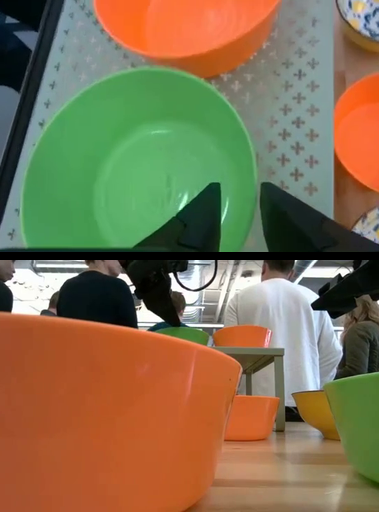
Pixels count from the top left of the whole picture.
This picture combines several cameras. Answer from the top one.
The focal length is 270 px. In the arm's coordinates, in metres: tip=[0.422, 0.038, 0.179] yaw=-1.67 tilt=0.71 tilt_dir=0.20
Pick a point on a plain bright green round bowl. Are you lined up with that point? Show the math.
Plain bright green round bowl: at (138, 167)
Going straight down, the gripper lands at: (256, 209)
Error right in the picture ≈ -0.073 m
Error up in the picture ≈ 0.027 m
Picture right, in the arm's axes = (cos(yaw), sin(yaw)) = (cos(-1.67), sin(-1.67)) = (-0.099, -0.995)
Picture up, in the arm's axes = (-sin(yaw), cos(yaw)) = (0.995, -0.099)
Move = error right · picture right + error up · picture up = -0.073 · (-0.099, -0.995) + 0.027 · (0.995, -0.099) = (0.034, 0.070) m
New position = tip + move = (0.422, 0.038) + (0.034, 0.070) = (0.456, 0.108) m
Distance to move = √(0.034² + 0.070²) = 0.078 m
Lined up (within 0.02 m)? 0.078 ≥ 0.02, so no
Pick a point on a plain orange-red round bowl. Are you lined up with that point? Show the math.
Plain orange-red round bowl: at (188, 29)
Going straight down, the gripper lands at: (256, 209)
Error right in the picture ≈ -0.040 m
Error up in the picture ≈ 0.124 m
Picture right, in the arm's axes = (cos(yaw), sin(yaw)) = (cos(-1.67), sin(-1.67)) = (-0.099, -0.995)
Picture up, in the arm's axes = (-sin(yaw), cos(yaw)) = (0.995, -0.099)
Move = error right · picture right + error up · picture up = -0.040 · (-0.099, -0.995) + 0.124 · (0.995, -0.099) = (0.127, 0.028) m
New position = tip + move = (0.422, 0.038) + (0.127, 0.028) = (0.549, 0.066) m
Distance to move = √(0.127² + 0.028²) = 0.130 m
Lined up (within 0.02 m)? 0.130 ≥ 0.02, so no
